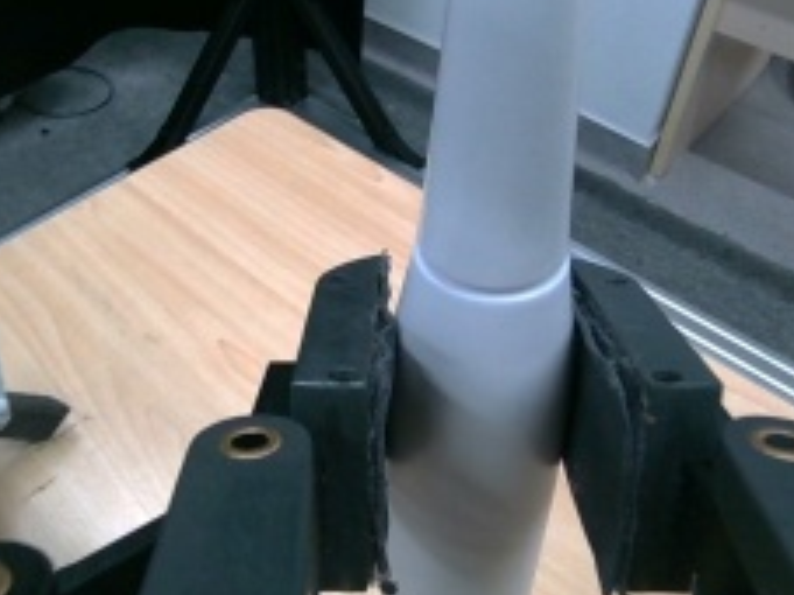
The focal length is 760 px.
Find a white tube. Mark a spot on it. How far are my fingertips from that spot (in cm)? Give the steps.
Where the fingertips would meet: pixel (464, 316), depth ~ 11.2 cm
White tube: pixel (484, 295), depth ~ 8.3 cm
Forward = object depth - fingertip depth = 8.3 - 11.2 = -2.9 cm
Right of the fingertips ~ 0.0 cm
Down from the fingertips ~ -0.4 cm
Distance = sqrt(forward**2 + right**2 + down**2) = sqrt((-2.9)**2 + 0.0**2 + (-0.4)**2) = 2.9 cm
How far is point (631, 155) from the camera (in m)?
1.496
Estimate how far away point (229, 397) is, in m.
0.408
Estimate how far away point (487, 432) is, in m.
0.090
